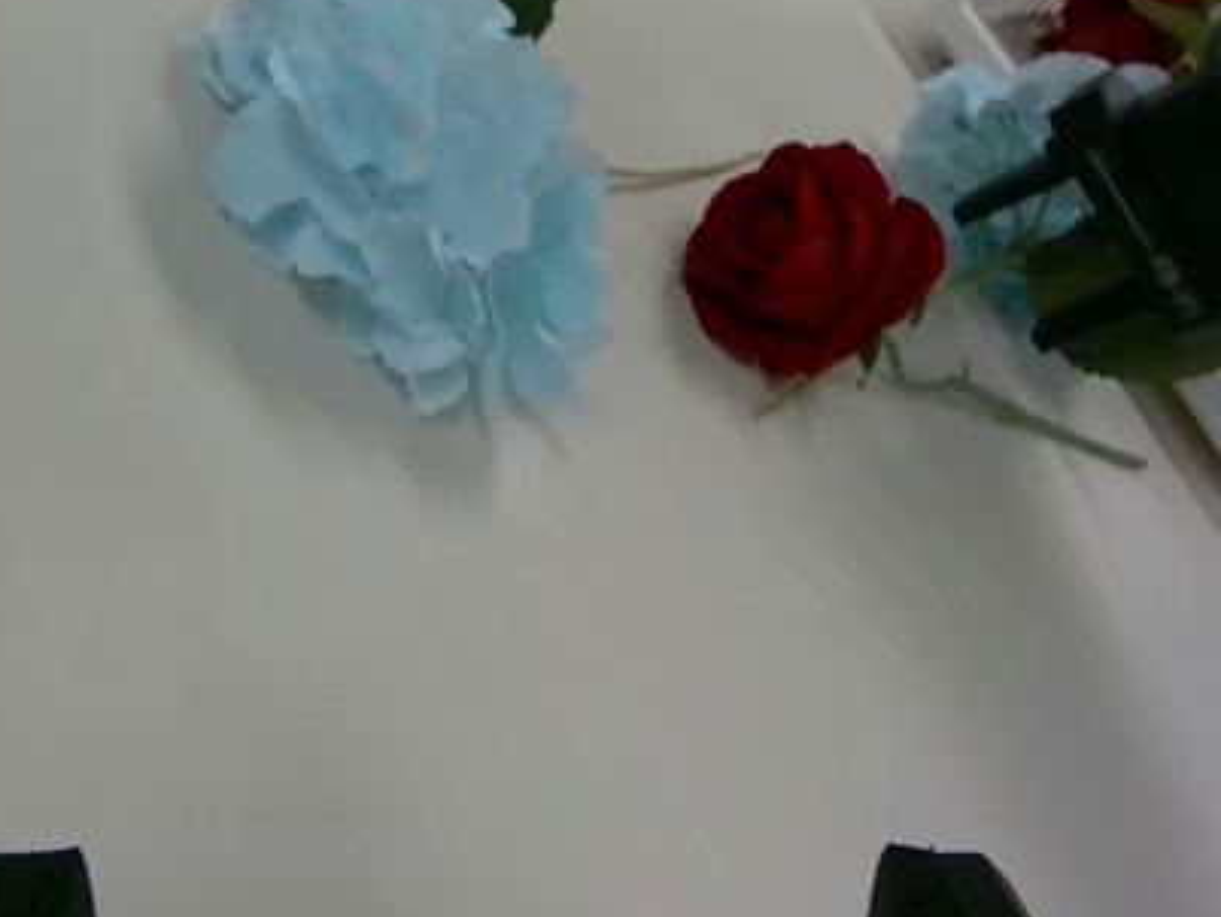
Which is horizontally closer to the image's right edge, the blue flower near column 384, row 116 or the red flower near column 788, row 265?
Answer: The red flower
Which way in the image would the blue flower near column 384, row 116 need to slide to cover the red flower near column 788, row 265, left or right?
Answer: Right
